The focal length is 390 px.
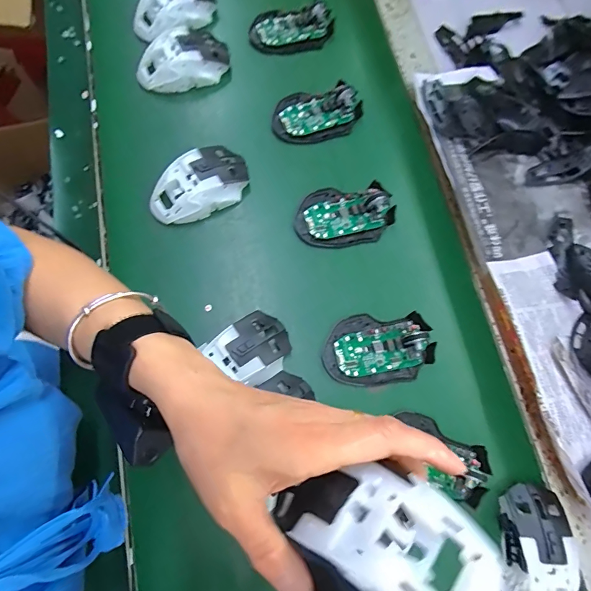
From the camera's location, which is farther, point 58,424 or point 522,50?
point 522,50

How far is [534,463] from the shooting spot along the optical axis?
0.396 metres

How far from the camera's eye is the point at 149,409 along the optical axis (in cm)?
25.3

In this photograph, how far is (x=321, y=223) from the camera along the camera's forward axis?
45.1 cm

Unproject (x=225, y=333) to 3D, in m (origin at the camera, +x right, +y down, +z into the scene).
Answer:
(-0.068, 0.037, 0.374)

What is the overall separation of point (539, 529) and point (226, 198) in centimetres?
44.6

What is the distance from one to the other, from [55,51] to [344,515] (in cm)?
62.5

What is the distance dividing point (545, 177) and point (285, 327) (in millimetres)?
374

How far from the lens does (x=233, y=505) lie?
0.577 feet

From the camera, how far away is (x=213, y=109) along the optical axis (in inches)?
20.10

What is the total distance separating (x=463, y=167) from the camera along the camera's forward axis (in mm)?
501

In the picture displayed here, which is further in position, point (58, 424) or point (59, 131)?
point (59, 131)

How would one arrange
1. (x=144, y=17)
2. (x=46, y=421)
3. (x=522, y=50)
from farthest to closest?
(x=522, y=50) > (x=144, y=17) > (x=46, y=421)

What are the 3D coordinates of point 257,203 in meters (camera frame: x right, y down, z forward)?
(-0.045, -0.108, 0.462)

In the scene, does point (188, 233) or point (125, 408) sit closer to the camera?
point (125, 408)

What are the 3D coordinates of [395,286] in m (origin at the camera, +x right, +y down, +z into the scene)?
(0.114, -0.010, 0.447)

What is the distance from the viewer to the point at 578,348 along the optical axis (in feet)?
1.432

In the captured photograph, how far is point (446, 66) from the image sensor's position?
0.563 m

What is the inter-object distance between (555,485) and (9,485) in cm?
46.3

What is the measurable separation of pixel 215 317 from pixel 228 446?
23.8 cm

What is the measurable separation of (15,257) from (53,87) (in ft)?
1.246

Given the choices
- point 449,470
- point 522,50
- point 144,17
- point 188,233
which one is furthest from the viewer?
point 522,50

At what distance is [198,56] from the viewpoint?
490 millimetres
